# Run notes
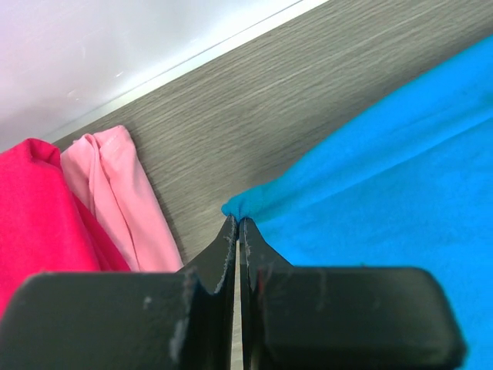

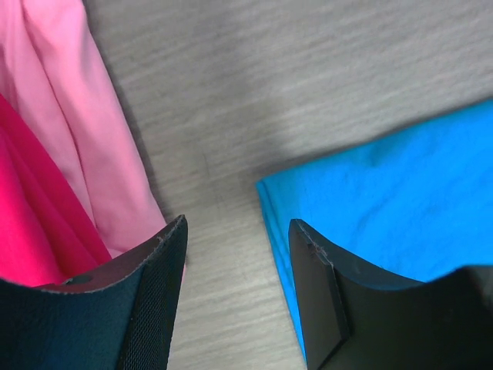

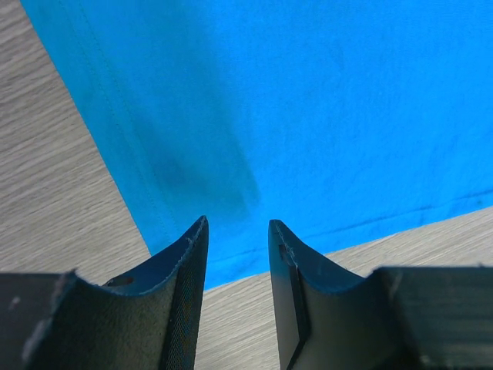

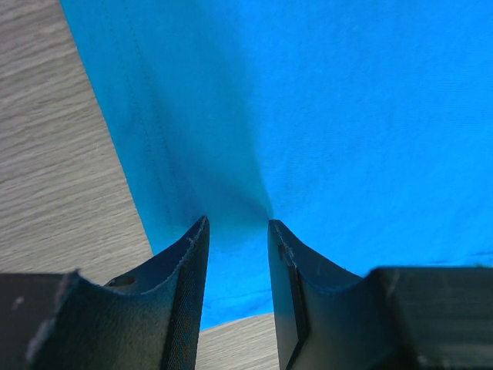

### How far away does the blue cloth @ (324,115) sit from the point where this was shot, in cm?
around 13.7 cm

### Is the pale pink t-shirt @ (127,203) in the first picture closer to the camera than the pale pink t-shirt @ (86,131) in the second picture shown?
nope

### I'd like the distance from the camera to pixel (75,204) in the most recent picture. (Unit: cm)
around 13.9 cm

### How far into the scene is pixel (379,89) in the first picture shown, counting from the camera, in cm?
around 23.5 cm

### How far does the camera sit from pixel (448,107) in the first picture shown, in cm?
around 22.3 cm

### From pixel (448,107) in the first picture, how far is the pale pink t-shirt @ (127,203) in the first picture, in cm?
around 25.8 cm

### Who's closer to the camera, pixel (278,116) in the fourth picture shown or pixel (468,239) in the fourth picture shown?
pixel (278,116) in the fourth picture shown

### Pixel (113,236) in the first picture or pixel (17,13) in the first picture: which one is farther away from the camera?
pixel (113,236) in the first picture

